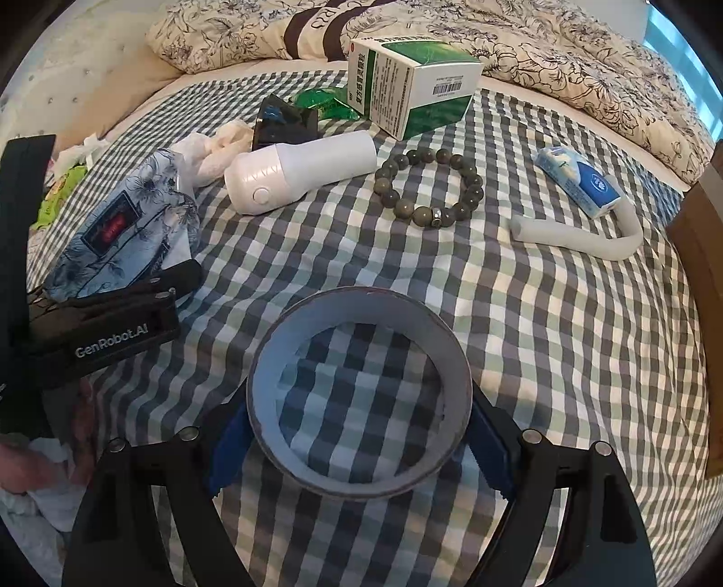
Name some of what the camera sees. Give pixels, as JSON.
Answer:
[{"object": "hollow grey ring", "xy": [359, 398]}]

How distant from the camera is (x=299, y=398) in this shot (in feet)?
0.382

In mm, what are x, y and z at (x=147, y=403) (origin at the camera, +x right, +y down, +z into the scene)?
(-114, 54, 110)

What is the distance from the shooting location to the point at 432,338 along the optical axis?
0.114m

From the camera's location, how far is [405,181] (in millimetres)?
177

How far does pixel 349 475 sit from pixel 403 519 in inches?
1.19

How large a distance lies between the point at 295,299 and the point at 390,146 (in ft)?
0.477

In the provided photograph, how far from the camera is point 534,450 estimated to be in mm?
62

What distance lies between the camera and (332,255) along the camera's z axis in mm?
155

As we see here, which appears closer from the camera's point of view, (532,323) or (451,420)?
(451,420)

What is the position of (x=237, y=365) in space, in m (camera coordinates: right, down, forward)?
(-0.060, 0.030, 0.123)

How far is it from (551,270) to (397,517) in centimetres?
15.3

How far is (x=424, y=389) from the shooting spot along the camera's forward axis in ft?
0.384

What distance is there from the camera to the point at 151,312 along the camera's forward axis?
0.306 feet

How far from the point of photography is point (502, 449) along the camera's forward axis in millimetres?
66

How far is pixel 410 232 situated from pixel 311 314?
7.9cm

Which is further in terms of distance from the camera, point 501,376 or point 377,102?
point 377,102

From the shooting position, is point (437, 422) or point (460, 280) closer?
point (437, 422)
